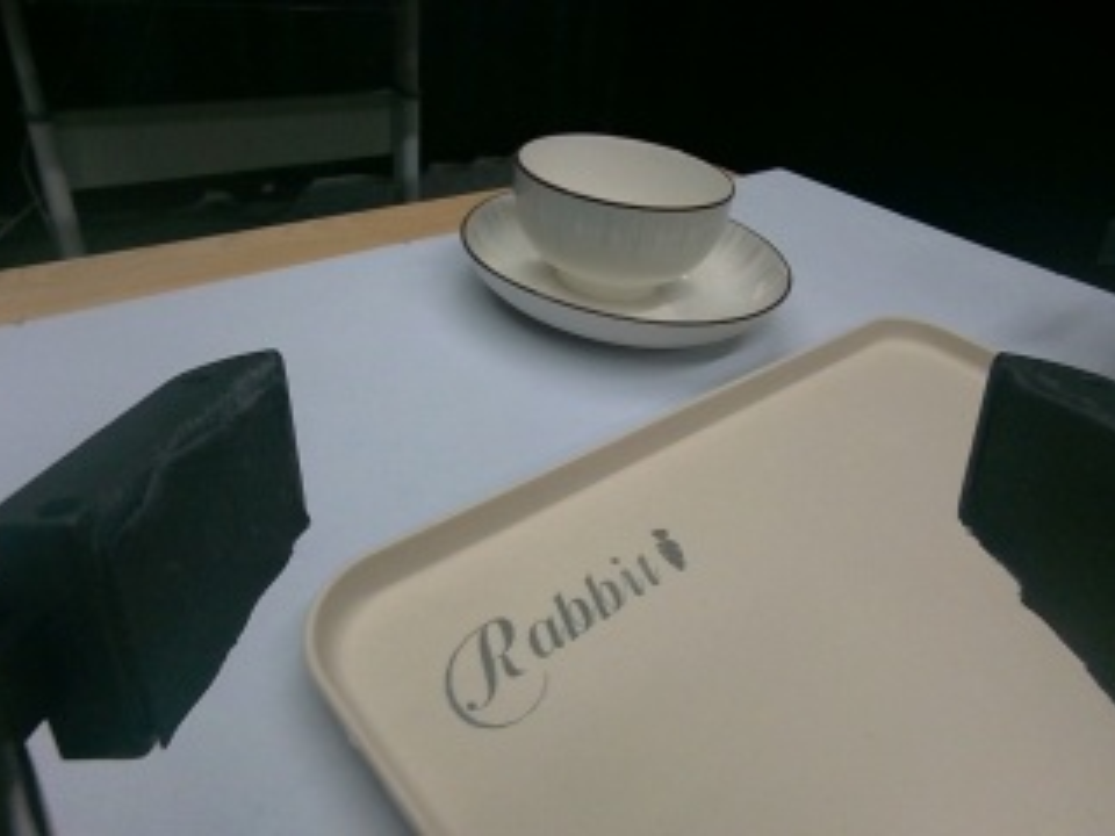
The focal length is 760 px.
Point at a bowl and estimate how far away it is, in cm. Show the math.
Pixel: (590, 203)
Edge pixels: (515, 198), (717, 238)
Apparent size = sqrt((717 - 515)**2 + (238 - 198)**2) = 206 px
Actual size ~ 10.2 cm
Distance = focal length * actual size / apparent size = 760 * 10.2 / 206 = 37.6 cm
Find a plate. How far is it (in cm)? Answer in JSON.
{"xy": [733, 290], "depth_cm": 43.3}
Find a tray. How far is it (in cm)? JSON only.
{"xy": [709, 642], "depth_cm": 23.7}
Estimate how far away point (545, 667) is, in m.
0.22
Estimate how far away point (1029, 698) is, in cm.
23.6
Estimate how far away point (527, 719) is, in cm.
20.7
